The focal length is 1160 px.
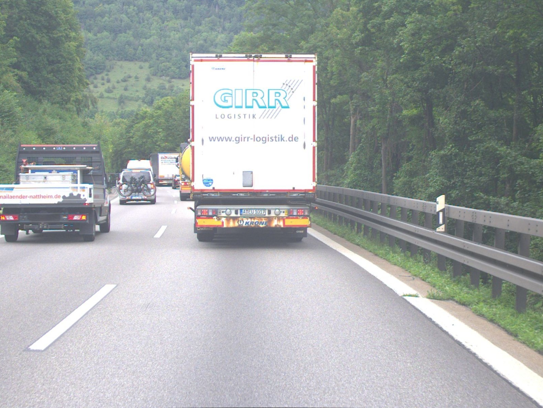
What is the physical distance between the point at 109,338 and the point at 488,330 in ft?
12.9

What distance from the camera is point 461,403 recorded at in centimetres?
797

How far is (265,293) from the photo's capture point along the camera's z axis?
14.9 meters

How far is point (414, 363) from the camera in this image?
9748 millimetres

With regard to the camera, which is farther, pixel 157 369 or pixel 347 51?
pixel 347 51

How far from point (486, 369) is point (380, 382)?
1.18 m

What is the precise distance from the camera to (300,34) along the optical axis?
228 ft

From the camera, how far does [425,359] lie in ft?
32.5

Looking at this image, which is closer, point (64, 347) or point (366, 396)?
point (366, 396)

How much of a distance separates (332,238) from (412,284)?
997 centimetres

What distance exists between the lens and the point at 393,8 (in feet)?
151

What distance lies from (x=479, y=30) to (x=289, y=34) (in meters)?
33.4

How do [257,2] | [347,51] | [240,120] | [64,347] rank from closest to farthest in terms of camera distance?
[64,347], [240,120], [347,51], [257,2]

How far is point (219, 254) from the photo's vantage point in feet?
71.9

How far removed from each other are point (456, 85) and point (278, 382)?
31.1 meters

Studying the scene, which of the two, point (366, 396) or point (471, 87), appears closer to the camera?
point (366, 396)

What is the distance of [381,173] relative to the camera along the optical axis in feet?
184

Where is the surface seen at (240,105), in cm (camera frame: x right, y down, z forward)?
(-61, -190, 2262)

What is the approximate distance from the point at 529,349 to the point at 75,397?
16.1 feet

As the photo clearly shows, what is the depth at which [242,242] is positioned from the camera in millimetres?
24944

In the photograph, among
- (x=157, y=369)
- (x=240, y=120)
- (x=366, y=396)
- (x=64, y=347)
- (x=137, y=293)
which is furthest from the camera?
(x=240, y=120)

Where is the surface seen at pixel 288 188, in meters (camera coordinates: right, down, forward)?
(0.34, -0.30, 22.70)

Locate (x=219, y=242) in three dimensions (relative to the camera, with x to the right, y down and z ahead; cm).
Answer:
(-112, 82, 2490)
